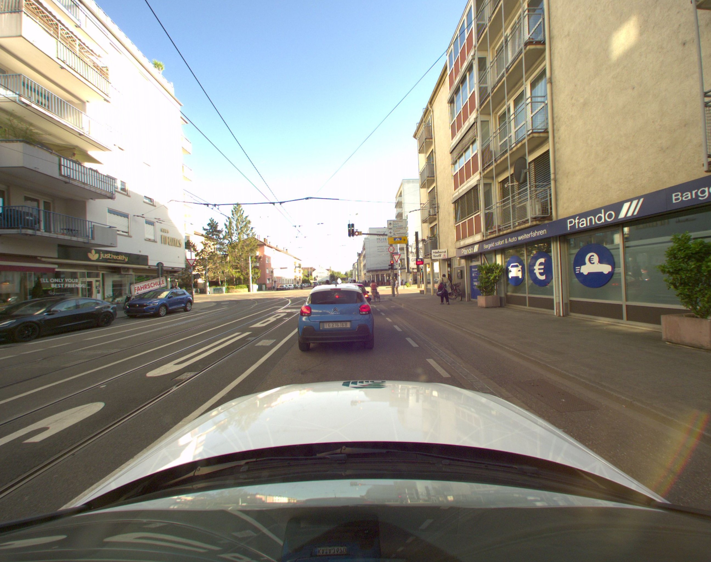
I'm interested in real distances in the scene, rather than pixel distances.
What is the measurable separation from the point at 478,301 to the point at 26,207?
73.7 feet

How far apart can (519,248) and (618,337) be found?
7210 millimetres

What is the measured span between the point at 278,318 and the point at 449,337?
7.43 metres

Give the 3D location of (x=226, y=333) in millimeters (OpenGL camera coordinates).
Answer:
(-4401, -1734, -8748)

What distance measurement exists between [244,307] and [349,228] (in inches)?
421

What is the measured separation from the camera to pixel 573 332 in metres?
6.07

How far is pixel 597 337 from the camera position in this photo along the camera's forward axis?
547cm

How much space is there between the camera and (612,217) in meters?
6.07

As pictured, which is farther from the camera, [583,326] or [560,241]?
[560,241]

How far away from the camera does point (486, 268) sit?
1141 cm

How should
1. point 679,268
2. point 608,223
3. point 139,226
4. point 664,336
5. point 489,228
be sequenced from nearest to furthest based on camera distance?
point 679,268
point 664,336
point 608,223
point 489,228
point 139,226

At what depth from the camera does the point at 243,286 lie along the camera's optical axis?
195ft

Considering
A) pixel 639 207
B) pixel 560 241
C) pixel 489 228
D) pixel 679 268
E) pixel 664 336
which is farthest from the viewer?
pixel 489 228

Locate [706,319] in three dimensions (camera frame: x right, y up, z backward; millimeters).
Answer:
(5555, -627, -4275)

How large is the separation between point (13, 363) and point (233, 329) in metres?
4.70

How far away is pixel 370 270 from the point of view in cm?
7412

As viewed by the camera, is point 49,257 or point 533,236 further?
point 49,257

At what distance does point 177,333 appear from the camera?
29.1ft

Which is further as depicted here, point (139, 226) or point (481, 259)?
point (139, 226)

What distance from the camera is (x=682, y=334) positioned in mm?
4580

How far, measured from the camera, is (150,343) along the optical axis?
24.1ft

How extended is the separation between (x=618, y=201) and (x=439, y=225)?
12.5 meters

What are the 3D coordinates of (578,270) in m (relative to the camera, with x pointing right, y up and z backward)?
(6.33, 0.25, -7.74)
